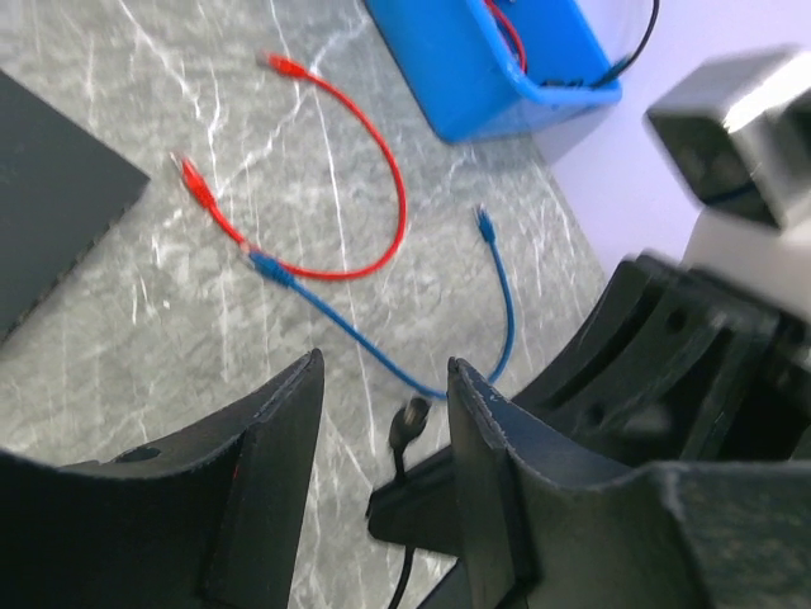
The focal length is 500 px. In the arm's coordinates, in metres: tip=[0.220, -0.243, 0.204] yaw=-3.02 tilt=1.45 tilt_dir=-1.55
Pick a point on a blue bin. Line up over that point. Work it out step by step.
Blue bin: at (472, 89)
Going straight down, the gripper lands at: (181, 469)
Offset right in the image: about 0.171 m
Offset up in the image: about 0.386 m
Image right, in the arm's axes = (cos(yaw), sin(yaw)) = (cos(-3.02), sin(-3.02)) = (-0.993, -0.121)
Image up, in the arm's axes = (-sin(yaw), cos(yaw)) = (0.121, -0.993)
Move = offset right * image right + offset up * image up = 0.171 * (-0.993, -0.121) + 0.386 * (0.121, -0.993) = (-0.123, -0.404) m
Goal = tip + move = (0.220, -0.243) + (-0.123, -0.404) = (0.097, -0.647) m
Distance to move = sqrt((-0.123)^2 + (-0.404)^2) = 0.422 m
Already lined up (within 0.02 m)? 0.422 >= 0.02, so no
